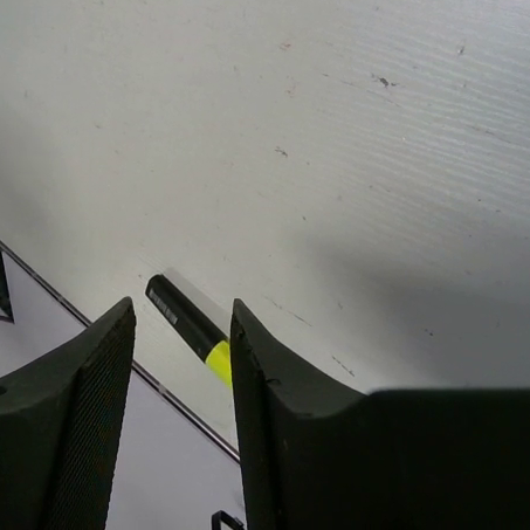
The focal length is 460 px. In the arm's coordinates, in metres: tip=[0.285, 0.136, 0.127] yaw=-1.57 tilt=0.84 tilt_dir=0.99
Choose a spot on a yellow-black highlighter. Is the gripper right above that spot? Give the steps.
Yellow-black highlighter: at (202, 336)
Where the gripper would land: (350, 213)
Gap right in the image ≈ -0.088 m
Gap up in the image ≈ -0.115 m
Image right, in the arm's axes = (cos(yaw), sin(yaw)) = (cos(-1.57), sin(-1.57)) = (0.001, -1.000)
Image up, in the arm's axes = (-sin(yaw), cos(yaw)) = (1.000, 0.001)
Move = gap right × image right + gap up × image up = -0.088 × (0.001, -1.000) + (-0.115) × (1.000, 0.001) = (-0.115, 0.088) m
Target = tip + move = (0.285, 0.136) + (-0.115, 0.088) = (0.170, 0.224) m
Distance to move = √((-0.115)² + 0.088²) = 0.145 m
Lined up (within 0.02 m)? 0.145 ≥ 0.02, so no
